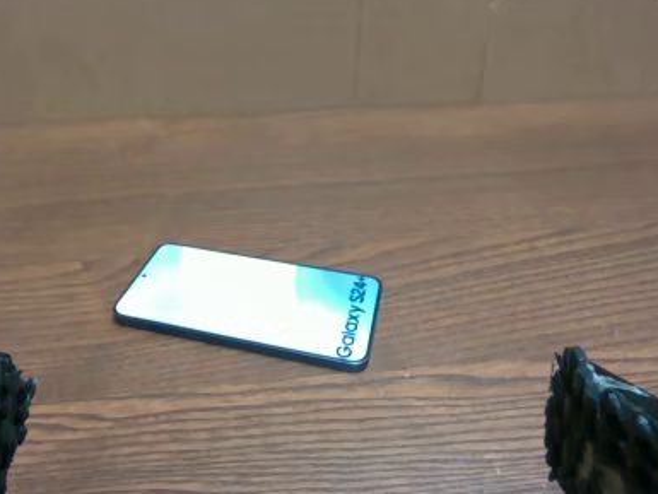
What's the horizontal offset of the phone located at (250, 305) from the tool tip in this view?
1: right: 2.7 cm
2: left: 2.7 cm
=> 2: left: 2.7 cm
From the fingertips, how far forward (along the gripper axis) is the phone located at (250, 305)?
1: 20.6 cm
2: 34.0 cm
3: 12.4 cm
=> 1: 20.6 cm
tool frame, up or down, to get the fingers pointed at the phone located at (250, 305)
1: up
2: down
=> 2: down
